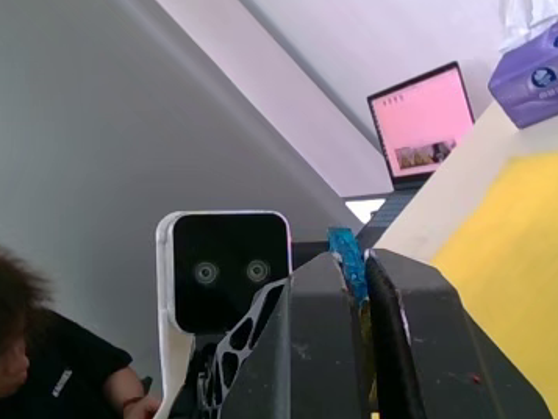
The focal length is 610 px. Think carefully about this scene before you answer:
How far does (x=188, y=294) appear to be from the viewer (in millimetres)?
191

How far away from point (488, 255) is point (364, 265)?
1.367ft

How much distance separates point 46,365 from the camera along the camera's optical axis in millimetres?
968

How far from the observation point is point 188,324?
0.622 feet

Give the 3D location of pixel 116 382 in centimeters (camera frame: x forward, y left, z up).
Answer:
(101.3, 26.5, -28.1)

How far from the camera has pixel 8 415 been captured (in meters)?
0.911

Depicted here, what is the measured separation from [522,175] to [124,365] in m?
0.750

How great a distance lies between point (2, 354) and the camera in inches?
34.76

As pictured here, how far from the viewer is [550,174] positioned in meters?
0.502

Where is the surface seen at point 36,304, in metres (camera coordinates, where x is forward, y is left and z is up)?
(0.910, 0.353, -0.137)

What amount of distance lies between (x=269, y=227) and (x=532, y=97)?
1.646 ft

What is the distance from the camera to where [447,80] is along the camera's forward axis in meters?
1.158

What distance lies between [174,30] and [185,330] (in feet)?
4.012

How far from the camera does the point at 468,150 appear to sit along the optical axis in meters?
0.706

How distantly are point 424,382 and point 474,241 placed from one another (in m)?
0.475

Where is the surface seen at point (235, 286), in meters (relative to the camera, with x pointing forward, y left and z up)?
(0.194, 0.014, -0.024)

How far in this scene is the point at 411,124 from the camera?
1303 millimetres

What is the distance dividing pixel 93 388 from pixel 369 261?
3.260 ft
